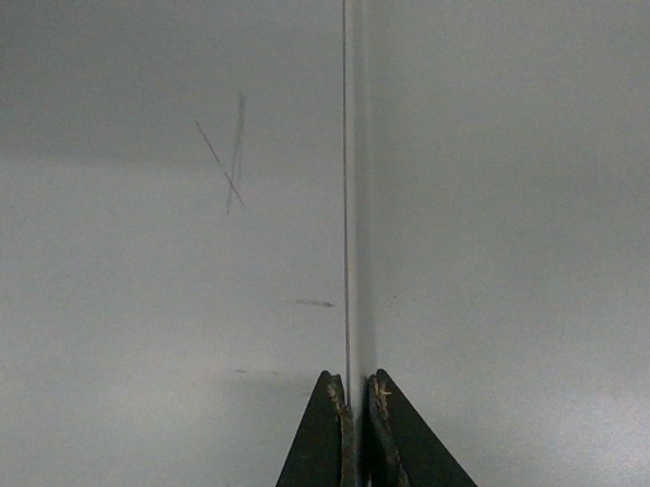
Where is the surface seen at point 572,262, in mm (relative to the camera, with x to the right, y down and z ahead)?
(61, 5, 131)

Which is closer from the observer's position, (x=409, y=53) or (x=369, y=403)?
(x=369, y=403)

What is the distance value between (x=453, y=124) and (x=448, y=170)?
0.051 feet

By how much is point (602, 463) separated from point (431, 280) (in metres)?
0.053

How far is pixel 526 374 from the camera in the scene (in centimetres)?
11.5

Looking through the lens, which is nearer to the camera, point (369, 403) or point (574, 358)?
point (369, 403)

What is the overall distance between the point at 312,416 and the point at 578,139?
11.5cm

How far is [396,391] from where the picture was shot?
0.090m

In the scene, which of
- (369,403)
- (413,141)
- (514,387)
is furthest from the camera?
(413,141)

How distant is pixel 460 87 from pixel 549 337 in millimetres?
74

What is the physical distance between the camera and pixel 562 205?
0.139 metres

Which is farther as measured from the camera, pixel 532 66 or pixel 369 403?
pixel 532 66

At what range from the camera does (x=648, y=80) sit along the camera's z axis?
6.62 inches

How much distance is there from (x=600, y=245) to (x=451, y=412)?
0.061m

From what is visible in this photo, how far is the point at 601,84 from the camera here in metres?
0.163

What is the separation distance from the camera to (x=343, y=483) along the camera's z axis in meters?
0.078

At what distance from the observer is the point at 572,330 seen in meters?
0.122

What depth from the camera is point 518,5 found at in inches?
6.75

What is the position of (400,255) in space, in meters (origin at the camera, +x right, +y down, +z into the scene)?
(0.018, 0.003, 0.126)

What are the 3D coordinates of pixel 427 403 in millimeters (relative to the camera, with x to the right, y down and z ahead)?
(22, 34, 109)

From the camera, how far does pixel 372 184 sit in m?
0.137

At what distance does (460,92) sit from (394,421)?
10.3 centimetres

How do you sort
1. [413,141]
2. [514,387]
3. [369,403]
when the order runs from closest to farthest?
[369,403] → [514,387] → [413,141]
